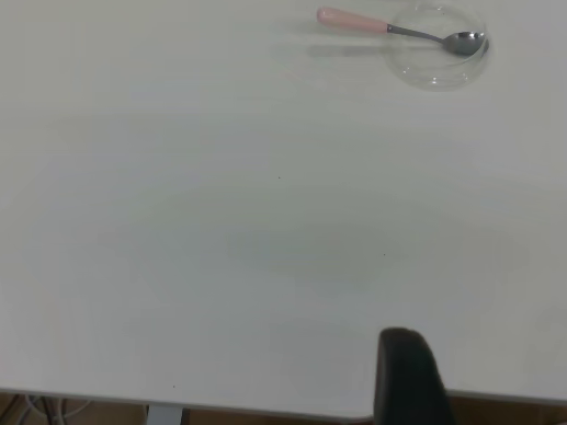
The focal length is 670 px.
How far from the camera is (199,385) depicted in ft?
1.460

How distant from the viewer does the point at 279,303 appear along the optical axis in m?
0.469

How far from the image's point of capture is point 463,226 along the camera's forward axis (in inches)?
19.53

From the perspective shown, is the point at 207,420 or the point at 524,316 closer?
the point at 524,316

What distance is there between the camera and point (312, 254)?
48.6 centimetres

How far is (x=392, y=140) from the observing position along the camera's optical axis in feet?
1.739

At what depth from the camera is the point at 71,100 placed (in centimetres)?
54.9

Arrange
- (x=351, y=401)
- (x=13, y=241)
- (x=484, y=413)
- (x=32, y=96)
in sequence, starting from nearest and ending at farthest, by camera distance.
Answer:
(x=351, y=401) < (x=13, y=241) < (x=32, y=96) < (x=484, y=413)

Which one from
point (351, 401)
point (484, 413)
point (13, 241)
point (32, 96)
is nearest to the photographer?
point (351, 401)

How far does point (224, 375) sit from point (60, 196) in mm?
187

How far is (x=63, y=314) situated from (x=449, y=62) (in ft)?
1.193

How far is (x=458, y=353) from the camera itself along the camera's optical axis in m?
0.453

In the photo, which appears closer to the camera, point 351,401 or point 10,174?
point 351,401

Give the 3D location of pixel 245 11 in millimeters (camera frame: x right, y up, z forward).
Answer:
(-34, 176, 592)

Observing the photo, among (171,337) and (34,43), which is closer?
(171,337)

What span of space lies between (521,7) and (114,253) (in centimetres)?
40.2

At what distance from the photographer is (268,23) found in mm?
586

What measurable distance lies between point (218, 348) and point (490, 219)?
22.0cm

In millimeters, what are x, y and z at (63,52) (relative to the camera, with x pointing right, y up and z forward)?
(-186, 136, 571)

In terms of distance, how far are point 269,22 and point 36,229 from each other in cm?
26.2

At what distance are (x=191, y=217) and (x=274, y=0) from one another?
0.223 meters

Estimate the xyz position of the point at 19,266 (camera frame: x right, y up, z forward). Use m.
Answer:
(-0.190, -0.039, 0.483)

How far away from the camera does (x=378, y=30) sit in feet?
1.898
